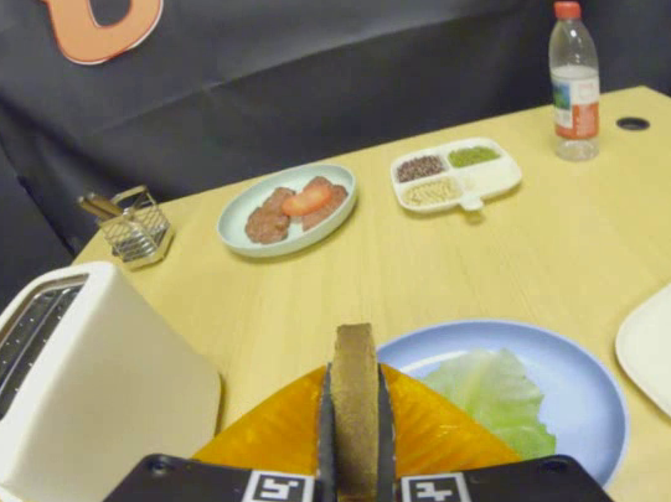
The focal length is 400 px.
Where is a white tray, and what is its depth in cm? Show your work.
Pixel: (485, 177)
Edge pixels: (395, 191), (516, 164)
Apparent size = sqrt((516 - 395)^2 + (191 - 164)^2) = 124 px
Actual size ≈ 16.8 cm
Depth = focal length * actual size / apparent size = 400 * 16.8 / 124 = 54.2 cm
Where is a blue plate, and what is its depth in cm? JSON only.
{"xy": [584, 398], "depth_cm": 20.1}
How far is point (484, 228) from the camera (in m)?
0.430
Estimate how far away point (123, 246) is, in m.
0.503
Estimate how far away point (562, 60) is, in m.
0.421
